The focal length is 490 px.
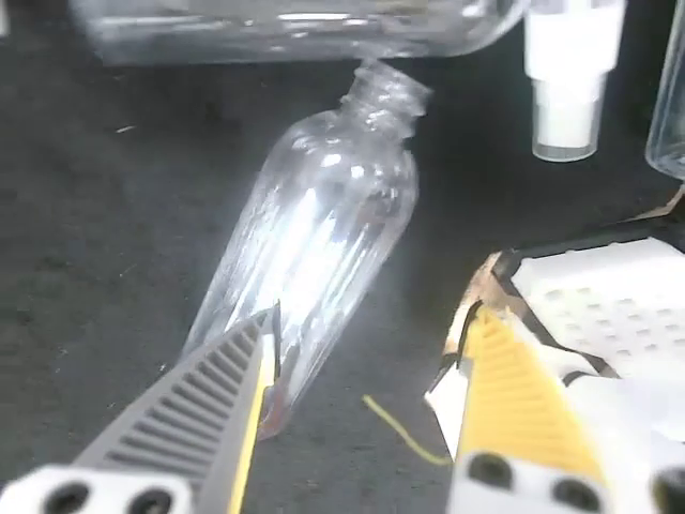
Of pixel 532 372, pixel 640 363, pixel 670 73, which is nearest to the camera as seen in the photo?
pixel 532 372

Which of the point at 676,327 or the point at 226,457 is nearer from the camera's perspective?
the point at 226,457

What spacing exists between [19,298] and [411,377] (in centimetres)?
14.8

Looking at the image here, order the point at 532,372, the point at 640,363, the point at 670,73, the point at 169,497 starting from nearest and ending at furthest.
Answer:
the point at 169,497 → the point at 532,372 → the point at 670,73 → the point at 640,363

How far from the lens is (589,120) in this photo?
0.15 metres

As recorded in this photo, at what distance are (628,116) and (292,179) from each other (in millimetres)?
109

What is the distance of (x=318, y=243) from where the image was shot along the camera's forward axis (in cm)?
16.2

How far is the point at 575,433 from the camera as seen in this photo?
8.5 centimetres

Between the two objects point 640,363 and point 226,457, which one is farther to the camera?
point 640,363

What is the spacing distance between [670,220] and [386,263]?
4.03 inches

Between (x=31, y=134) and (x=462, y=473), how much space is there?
0.15m

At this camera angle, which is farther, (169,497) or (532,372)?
(532,372)

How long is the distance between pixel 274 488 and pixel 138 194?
5.69 inches

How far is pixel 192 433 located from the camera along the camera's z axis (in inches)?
3.44

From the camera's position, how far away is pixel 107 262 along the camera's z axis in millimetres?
168

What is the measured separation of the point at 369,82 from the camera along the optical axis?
14.5cm

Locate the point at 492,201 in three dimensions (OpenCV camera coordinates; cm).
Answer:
(5.6, -1.7, 16.6)

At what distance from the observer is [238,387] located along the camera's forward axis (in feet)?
0.33

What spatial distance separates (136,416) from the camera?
0.288ft

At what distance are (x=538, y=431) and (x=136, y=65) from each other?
0.14m

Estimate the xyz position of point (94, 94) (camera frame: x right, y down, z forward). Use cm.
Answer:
(-7.0, -4.6, 14.5)

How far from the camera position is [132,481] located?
0.07 meters

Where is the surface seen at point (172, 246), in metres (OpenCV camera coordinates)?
(-0.054, -0.001, 0.167)
